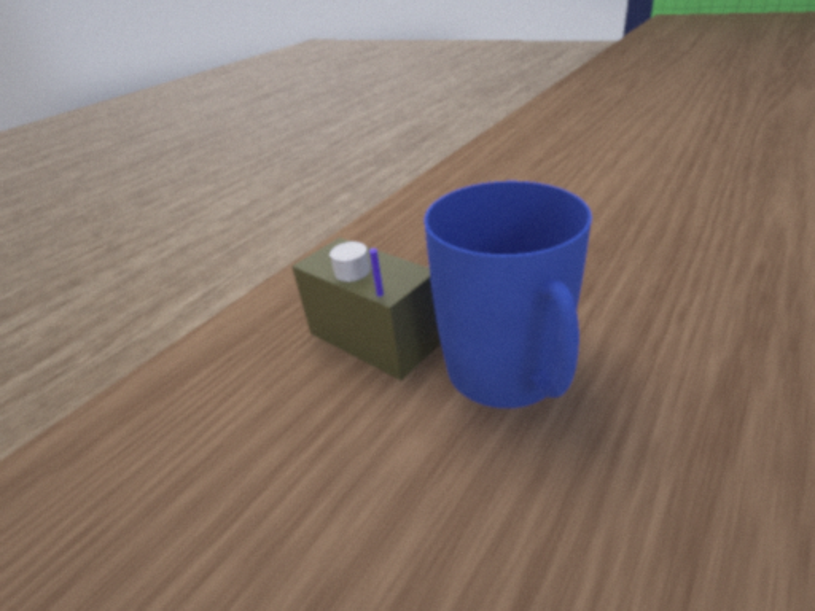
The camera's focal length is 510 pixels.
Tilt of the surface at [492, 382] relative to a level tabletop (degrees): 84
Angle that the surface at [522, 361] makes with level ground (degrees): 86
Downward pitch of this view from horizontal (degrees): 36
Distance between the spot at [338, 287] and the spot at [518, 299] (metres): 0.14
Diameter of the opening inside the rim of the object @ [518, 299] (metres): 0.09
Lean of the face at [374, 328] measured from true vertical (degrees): 0
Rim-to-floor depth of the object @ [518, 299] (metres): 0.11
